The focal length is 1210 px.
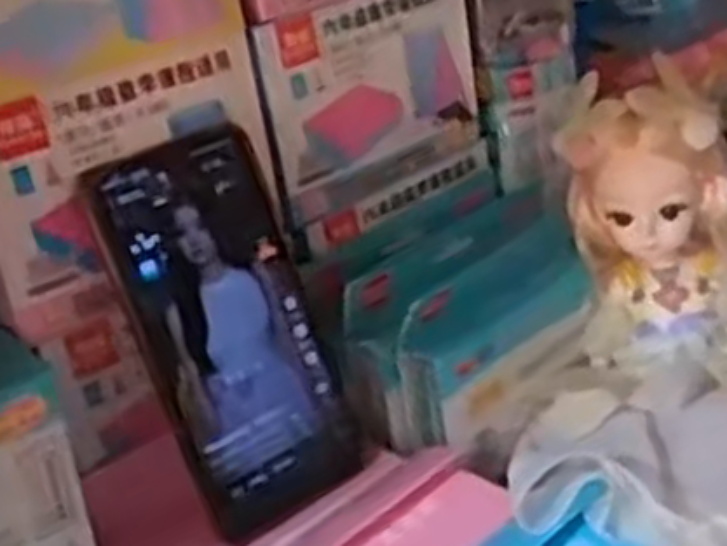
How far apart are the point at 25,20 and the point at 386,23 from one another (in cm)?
17.4

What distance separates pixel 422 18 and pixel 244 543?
25.7 cm

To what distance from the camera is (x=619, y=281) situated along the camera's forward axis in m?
0.586

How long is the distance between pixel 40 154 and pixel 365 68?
161 millimetres

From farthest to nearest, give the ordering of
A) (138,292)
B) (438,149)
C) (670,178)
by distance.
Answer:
1. (438,149)
2. (670,178)
3. (138,292)

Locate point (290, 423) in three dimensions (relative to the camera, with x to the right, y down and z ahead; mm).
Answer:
(-30, 64, 529)

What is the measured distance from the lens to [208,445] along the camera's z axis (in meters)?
0.507

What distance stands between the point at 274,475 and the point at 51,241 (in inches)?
5.22

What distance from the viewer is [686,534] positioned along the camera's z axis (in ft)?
1.470

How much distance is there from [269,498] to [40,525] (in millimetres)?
92

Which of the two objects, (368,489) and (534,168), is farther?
(534,168)

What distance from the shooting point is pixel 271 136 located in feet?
1.778

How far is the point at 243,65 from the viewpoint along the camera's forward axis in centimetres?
52.7

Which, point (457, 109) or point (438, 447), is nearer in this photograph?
point (438, 447)

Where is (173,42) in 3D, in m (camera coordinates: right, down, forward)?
(-0.075, -0.092, 0.499)

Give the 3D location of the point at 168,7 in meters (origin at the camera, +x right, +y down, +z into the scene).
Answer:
(-0.076, -0.105, 0.493)

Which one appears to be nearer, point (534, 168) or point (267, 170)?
point (267, 170)

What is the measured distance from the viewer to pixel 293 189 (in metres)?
0.559

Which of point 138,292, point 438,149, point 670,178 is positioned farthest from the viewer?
point 438,149

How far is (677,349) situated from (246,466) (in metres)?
0.205

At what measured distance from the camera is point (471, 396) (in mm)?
556

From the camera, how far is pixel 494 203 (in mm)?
648

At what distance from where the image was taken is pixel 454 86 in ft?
2.007
